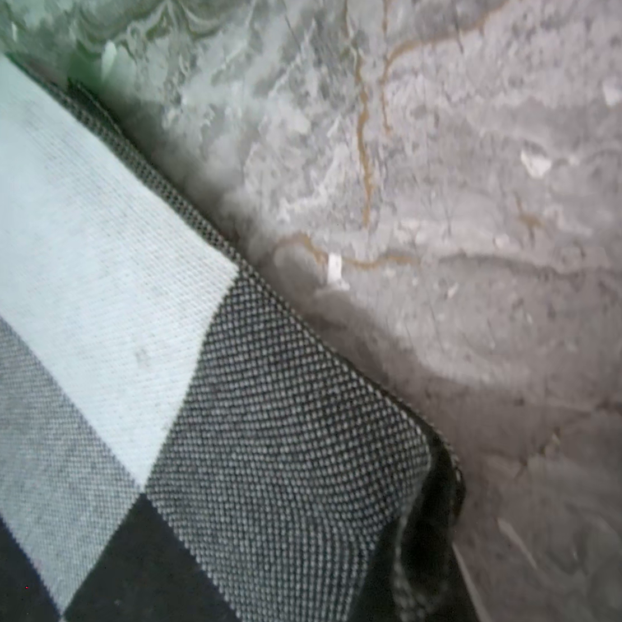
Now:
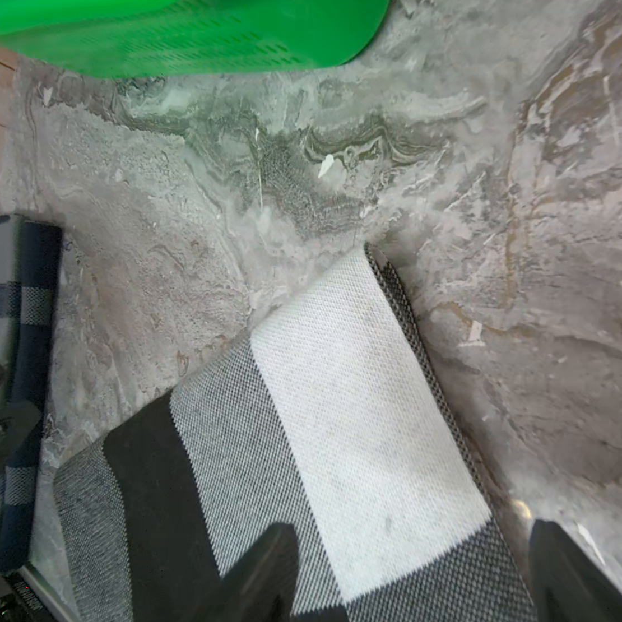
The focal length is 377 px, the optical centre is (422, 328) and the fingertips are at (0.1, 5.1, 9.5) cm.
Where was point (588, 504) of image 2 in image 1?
[508, 489]
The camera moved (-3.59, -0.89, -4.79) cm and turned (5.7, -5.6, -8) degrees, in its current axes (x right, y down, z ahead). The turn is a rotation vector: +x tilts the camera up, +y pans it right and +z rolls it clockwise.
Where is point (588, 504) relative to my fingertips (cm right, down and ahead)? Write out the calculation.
In image 1: (508, 489)
Lens distortion: small
Corrected for the turn = (508, 489) rotated by (-5.7, 5.6, 8) degrees = (525, 554)
Shift in x = 525 - 588 = -63 px
Pixels from centre = 525 - 422 = 103 px
Depth = (focal length · move right - pixels from centre · move ahead) / shift = (377 · (-3.59) - 103 · (-4.79)) / (-63) = (-1353.43 - (-493.37)) / (-63) = -860.06 / (-63) = 13.7 cm
Right of the camera ≈ 6.0 cm
Down from the camera ≈ 5.9 cm
Offset = (right, down, depth) - fingertips = (6.0, 5.9, 13.7) - (0.1, 5.1, 9.5) = (5.9, 0.8, 4.2) cm
Would the fingertips close on that exact spot? no
